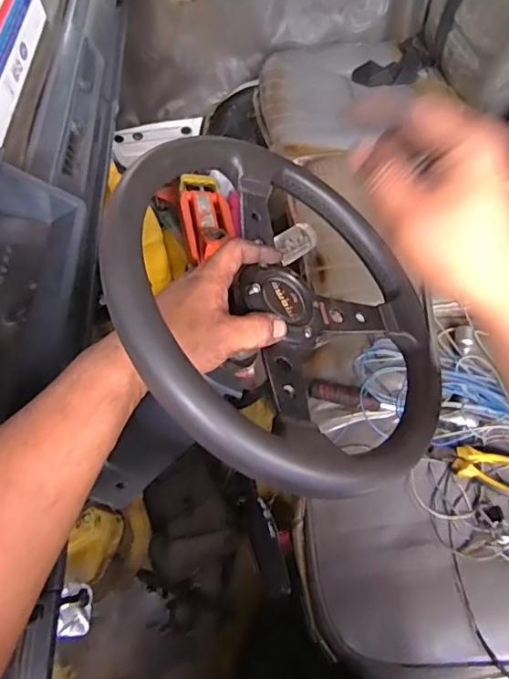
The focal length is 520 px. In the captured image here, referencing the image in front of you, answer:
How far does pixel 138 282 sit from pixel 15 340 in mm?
220

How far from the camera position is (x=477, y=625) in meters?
0.630

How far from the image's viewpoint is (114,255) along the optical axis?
335 millimetres

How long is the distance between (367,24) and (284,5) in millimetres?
228

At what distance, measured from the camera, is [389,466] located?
1.236ft

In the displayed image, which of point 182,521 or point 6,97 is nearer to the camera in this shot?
point 6,97

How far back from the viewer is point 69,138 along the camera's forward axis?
0.644m

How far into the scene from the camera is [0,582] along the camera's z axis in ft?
0.979

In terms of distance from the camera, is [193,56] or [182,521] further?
[193,56]

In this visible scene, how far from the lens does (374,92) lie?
1.246 m

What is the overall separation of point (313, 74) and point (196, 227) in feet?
1.708

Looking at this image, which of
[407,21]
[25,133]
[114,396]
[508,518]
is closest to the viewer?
[114,396]

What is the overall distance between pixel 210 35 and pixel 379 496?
3.959 feet

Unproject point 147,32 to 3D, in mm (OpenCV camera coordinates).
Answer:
(-278, -797, 1250)

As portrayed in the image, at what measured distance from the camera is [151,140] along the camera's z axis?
162.2 cm

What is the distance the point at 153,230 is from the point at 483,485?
0.856 metres

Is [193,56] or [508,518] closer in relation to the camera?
[508,518]

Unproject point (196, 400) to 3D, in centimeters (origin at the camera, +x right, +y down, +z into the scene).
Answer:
(-3.5, 3.5, 32.1)

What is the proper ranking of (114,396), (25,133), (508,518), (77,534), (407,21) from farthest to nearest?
(407,21) → (77,534) → (508,518) → (25,133) → (114,396)

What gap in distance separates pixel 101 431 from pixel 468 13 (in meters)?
1.229

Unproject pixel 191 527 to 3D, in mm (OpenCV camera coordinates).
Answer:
(-121, 351, 1037)

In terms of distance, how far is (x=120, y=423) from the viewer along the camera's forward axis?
1.228ft

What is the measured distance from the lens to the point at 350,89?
1.261 metres
